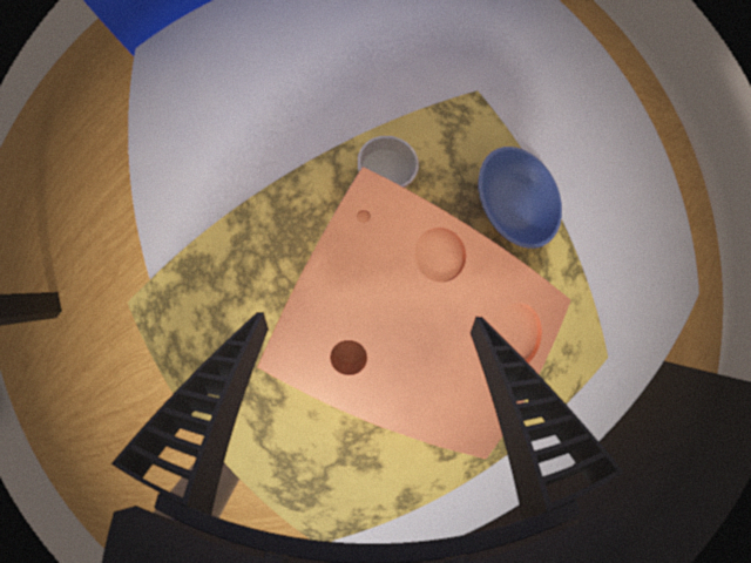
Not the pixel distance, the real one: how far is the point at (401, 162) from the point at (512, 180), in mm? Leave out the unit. 100
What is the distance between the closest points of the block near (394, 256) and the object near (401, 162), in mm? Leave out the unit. 4
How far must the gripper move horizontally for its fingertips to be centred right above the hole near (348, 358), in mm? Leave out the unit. 25
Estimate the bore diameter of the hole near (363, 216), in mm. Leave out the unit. 8
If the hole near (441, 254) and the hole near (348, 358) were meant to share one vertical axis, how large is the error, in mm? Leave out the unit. 78
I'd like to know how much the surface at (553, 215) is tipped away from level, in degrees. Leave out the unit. 61
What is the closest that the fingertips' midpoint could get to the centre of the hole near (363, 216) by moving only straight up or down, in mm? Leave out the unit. 55
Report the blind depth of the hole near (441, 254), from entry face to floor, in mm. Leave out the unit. 5
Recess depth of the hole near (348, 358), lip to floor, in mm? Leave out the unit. 25
